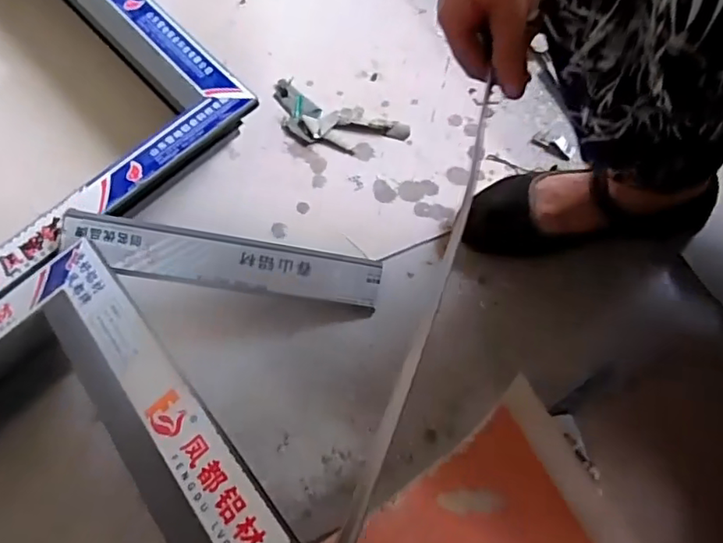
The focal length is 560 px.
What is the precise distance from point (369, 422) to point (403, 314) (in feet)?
0.370

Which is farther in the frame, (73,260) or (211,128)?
(211,128)

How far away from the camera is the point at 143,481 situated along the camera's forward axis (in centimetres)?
38.7

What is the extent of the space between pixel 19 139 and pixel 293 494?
22.03 inches

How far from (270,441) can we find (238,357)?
3.38 inches

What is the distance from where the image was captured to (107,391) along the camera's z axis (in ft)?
1.403

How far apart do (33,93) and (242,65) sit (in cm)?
27.2

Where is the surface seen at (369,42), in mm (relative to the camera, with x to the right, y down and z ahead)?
(10, -302, 731)

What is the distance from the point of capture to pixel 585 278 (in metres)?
0.602

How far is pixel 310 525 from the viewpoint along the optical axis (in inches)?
20.56

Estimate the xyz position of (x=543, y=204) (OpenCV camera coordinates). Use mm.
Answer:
(183, -68, 576)

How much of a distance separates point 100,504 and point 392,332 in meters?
0.318

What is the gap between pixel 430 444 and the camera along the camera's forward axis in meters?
0.542

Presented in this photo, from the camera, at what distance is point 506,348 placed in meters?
0.588

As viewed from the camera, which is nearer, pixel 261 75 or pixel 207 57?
pixel 207 57

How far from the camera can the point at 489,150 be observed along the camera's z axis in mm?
662

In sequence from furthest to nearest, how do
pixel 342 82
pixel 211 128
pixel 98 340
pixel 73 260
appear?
1. pixel 342 82
2. pixel 211 128
3. pixel 73 260
4. pixel 98 340

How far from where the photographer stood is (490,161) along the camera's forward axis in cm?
65.2

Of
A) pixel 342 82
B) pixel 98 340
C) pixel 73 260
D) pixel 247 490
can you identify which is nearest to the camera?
pixel 247 490

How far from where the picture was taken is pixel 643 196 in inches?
20.14

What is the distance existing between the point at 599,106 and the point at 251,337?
37.0cm

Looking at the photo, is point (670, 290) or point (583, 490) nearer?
point (583, 490)

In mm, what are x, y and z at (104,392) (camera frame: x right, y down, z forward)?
(-197, 92, 429)
